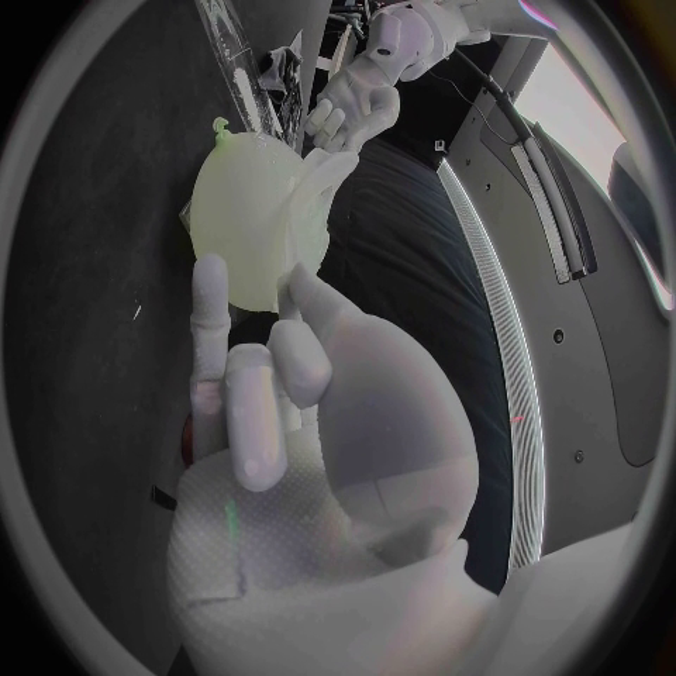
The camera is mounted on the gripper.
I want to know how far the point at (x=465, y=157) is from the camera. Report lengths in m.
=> 1.532
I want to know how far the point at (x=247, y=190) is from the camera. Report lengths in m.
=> 0.132
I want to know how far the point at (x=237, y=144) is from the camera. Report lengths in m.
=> 0.121
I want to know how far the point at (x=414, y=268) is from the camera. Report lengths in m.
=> 1.088
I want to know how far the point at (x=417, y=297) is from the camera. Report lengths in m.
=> 1.016
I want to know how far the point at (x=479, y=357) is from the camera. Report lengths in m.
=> 1.044
